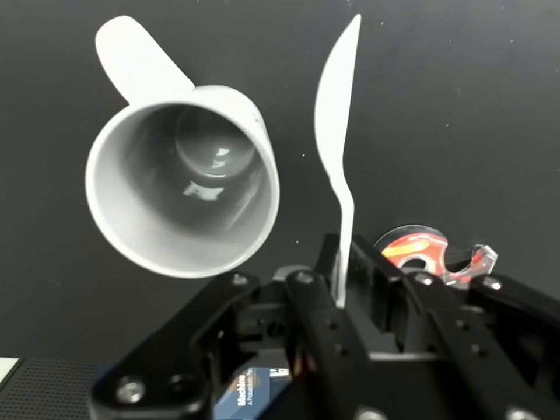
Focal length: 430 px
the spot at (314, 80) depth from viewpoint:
291 mm
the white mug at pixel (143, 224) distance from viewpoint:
214 mm
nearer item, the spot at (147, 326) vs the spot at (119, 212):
the spot at (119, 212)
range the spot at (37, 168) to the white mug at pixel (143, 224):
151 mm
